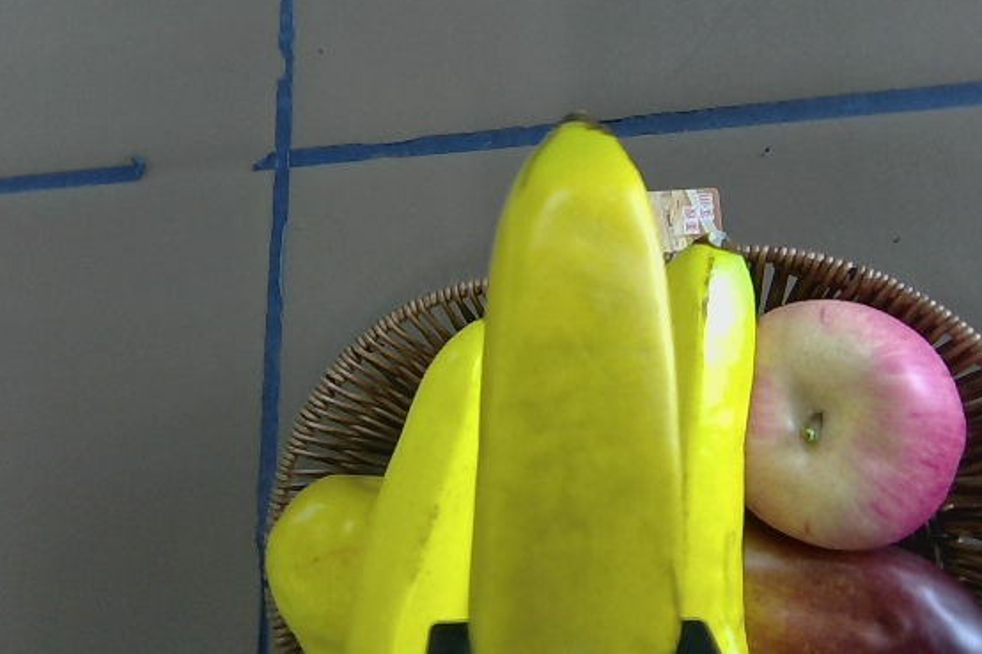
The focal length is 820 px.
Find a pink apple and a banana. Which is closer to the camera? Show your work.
Pink apple: at (855, 424), depth ≈ 25.9 cm
Banana: at (580, 428), depth ≈ 11.4 cm
Compare the depths: 11.4 < 25.9
Closer to the camera: banana
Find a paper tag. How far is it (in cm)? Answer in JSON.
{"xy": [690, 215], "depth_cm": 36.6}
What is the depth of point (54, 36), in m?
0.499
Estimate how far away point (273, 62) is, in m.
0.449
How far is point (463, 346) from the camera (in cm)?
28.8
